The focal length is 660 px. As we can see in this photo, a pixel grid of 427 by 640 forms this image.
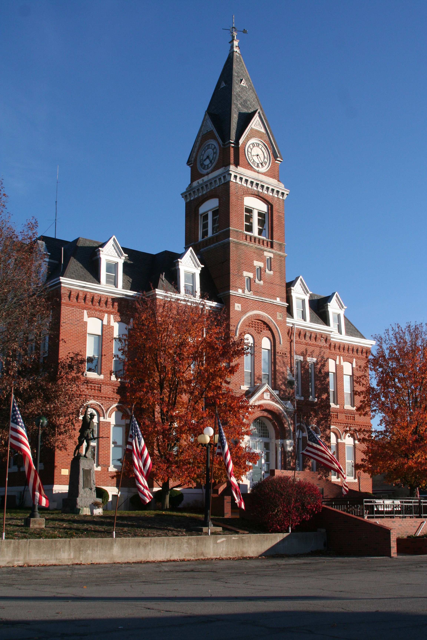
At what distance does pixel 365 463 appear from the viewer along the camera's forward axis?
43.0m

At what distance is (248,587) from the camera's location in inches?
551

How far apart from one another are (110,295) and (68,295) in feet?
7.96

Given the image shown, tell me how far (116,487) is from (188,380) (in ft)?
25.1

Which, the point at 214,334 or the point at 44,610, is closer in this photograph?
the point at 44,610

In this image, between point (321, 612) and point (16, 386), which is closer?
point (321, 612)

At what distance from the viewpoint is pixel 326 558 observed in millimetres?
22844

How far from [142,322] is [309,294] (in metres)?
18.3

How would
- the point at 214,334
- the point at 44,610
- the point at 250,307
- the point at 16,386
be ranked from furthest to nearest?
1. the point at 250,307
2. the point at 214,334
3. the point at 16,386
4. the point at 44,610

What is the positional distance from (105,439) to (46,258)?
32.6 feet

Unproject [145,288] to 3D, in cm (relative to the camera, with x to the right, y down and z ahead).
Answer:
(-384, -180, 3759)

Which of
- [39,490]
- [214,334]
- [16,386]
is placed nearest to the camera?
[39,490]

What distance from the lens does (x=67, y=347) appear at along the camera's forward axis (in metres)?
33.4

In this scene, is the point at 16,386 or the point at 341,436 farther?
the point at 341,436

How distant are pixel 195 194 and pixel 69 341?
14.9m

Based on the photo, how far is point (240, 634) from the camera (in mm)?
8742

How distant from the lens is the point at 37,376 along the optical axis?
29.7 m

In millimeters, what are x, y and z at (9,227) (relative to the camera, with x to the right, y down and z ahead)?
(-8449, -3854, 27406)

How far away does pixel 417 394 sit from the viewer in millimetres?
37188

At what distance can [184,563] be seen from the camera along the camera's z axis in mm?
20078

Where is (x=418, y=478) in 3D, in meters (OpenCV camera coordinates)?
(11.08, 8.60, 35.81)

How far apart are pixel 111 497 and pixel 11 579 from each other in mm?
18398

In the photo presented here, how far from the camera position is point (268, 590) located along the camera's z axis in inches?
536
